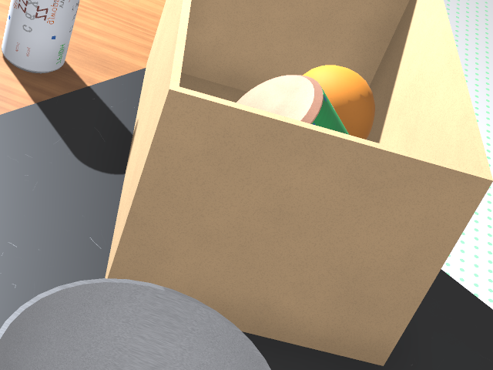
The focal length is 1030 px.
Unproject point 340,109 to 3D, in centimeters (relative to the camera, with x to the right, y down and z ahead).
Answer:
(6.5, -5.2, 71.8)

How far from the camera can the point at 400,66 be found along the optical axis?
83.9cm

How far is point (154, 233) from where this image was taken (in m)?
0.643

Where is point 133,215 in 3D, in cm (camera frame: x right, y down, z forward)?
(-7.0, 1.9, 63.4)

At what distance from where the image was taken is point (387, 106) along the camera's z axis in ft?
2.774

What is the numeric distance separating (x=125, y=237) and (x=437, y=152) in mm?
221

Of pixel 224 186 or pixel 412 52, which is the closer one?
pixel 224 186

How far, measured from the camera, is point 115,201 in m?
0.756

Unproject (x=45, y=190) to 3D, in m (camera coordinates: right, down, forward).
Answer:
(-0.145, 0.004, 0.741)

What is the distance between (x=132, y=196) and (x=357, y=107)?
0.594 ft

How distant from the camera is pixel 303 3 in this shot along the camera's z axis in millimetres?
870

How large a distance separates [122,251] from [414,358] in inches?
8.89

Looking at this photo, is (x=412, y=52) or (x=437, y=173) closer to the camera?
(x=437, y=173)

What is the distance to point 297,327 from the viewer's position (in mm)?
690

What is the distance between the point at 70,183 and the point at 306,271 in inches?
7.92

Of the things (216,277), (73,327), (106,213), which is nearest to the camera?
(73,327)

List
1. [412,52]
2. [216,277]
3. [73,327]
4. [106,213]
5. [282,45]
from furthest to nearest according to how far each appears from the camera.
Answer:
1. [282,45]
2. [412,52]
3. [106,213]
4. [216,277]
5. [73,327]

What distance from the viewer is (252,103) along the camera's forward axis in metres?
0.679

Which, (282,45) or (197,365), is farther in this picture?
(282,45)

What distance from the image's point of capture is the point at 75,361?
604 mm

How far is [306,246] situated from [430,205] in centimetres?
8.2

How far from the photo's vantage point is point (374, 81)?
905 mm

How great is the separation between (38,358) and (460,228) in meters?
0.265
